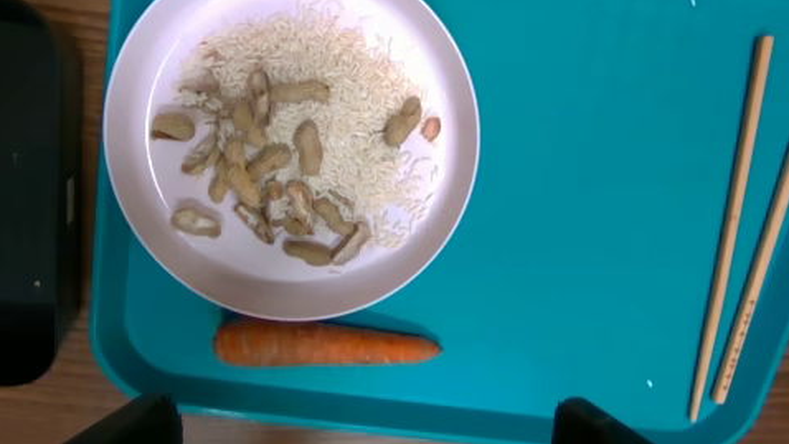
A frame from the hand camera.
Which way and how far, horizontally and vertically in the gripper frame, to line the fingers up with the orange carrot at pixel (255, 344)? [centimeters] 6.0 centimetres left, 11.0 centimetres down
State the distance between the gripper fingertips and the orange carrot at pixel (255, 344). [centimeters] 20.3 centimetres
